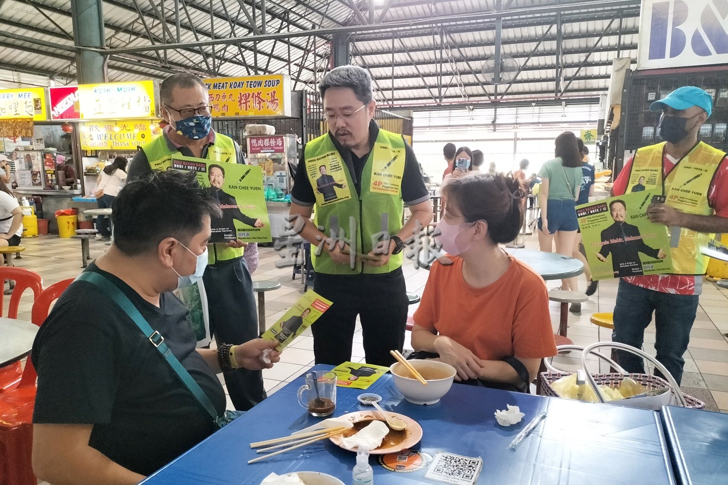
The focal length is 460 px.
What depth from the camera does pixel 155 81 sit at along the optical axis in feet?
28.3

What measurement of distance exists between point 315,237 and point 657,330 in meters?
1.71

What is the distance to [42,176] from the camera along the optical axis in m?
10.2

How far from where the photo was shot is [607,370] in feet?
10.1

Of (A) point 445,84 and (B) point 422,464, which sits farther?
(A) point 445,84

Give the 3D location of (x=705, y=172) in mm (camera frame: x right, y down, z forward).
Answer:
(1498, -305, 2035)

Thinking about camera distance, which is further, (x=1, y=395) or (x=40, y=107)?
(x=40, y=107)

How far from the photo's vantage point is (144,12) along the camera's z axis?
12297 millimetres

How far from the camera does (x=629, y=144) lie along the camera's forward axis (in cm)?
525

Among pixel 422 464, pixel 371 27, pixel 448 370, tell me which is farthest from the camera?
pixel 371 27

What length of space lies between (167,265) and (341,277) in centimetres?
100

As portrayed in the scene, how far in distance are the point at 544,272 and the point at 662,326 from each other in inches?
26.4

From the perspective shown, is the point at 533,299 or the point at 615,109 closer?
the point at 533,299

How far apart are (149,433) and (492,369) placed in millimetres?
1017

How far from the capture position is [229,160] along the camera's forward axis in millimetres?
2348

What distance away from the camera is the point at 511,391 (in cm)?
130

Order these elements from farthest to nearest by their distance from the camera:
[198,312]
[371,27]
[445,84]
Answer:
[445,84] → [371,27] → [198,312]

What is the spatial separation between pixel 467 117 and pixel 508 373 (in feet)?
62.2

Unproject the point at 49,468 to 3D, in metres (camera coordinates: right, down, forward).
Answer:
(-0.65, 0.46, 0.95)

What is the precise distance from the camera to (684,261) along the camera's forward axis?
209 centimetres

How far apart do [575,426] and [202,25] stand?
611 inches

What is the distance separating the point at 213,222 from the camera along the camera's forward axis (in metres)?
2.02

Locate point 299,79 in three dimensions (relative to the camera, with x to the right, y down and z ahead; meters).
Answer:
(-2.48, -6.28, 17.89)
